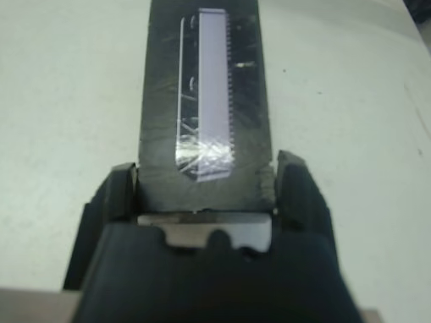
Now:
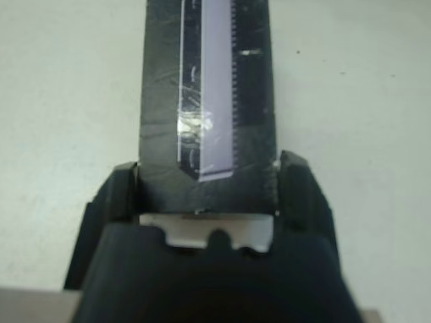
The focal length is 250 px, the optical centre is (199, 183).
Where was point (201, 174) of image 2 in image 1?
moved
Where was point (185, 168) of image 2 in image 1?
moved
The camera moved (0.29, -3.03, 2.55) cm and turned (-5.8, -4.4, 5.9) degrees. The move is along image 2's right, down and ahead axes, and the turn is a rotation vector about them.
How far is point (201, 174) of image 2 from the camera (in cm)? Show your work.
Same point in image 1: it moved, so can't triangulate
Depth by eye ≈ 9.8 cm
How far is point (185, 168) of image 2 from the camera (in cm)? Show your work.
Same point in image 1: it moved, so can't triangulate
Depth by eye ≈ 9.9 cm
